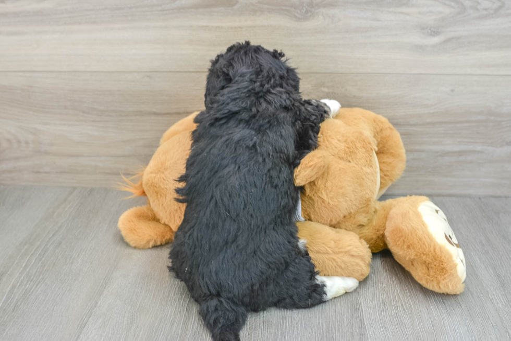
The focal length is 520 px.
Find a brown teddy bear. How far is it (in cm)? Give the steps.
Pixel: (324, 202)
Edges: (129, 181), (447, 223)
Span in pixels = sqrt((447 - 129)**2 + (223 - 181)**2) = 321 px
Real span ~ 42.0 cm
Depth = focal length * real span / span in pixels = 520 * 42.0 / 321 = 68.0 cm
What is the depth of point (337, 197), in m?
0.662
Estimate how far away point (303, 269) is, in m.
0.637
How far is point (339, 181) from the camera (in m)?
0.659
